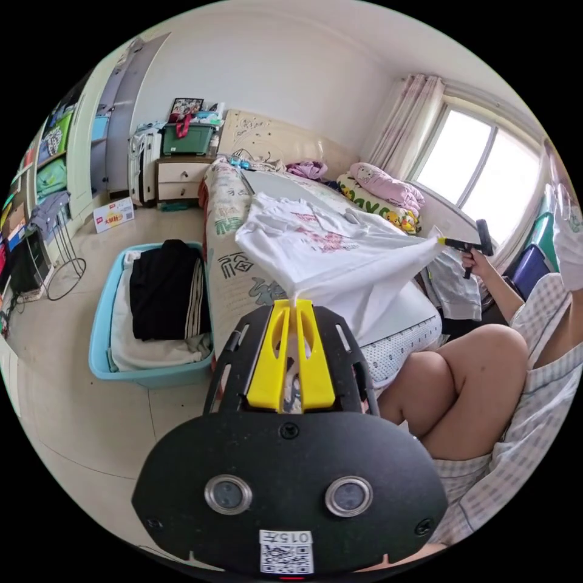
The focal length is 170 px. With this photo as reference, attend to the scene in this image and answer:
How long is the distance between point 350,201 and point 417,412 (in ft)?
6.420

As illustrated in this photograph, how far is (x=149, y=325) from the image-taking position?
414mm

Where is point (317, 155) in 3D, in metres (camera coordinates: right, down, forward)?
(0.361, -2.092, 2.016)

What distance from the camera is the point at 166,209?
4.582ft

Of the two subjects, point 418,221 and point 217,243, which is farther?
point 418,221

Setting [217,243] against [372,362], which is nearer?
[372,362]

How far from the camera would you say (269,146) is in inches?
68.29

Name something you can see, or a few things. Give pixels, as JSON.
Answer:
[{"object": "white short-sleeve shirt", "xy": [327, 255]}, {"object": "blue basket", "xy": [100, 331]}]

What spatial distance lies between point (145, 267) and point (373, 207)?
76.83 inches

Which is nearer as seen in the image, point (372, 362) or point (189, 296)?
point (372, 362)

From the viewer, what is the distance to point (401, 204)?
4.459 ft

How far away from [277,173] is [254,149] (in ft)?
2.060

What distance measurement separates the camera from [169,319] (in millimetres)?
462

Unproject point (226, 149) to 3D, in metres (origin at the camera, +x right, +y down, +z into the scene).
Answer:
(-0.831, -1.838, 1.557)

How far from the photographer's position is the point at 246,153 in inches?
58.47

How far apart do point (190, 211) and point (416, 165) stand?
10.203 ft

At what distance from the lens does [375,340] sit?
30.1 centimetres

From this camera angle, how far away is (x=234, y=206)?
2.096 ft
